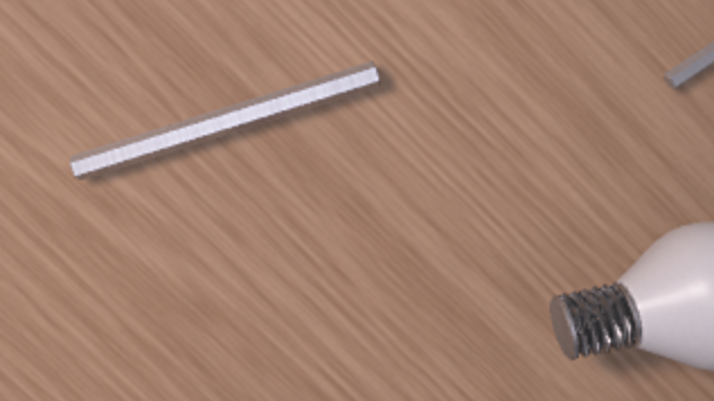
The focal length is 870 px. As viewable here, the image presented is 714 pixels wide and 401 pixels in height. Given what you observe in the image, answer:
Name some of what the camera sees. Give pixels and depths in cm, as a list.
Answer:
- bulb [688,303]: 21.6 cm

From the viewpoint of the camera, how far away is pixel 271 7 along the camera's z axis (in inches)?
8.90

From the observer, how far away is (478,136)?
0.24 m

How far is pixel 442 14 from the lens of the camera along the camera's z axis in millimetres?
231

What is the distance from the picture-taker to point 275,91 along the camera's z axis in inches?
9.03
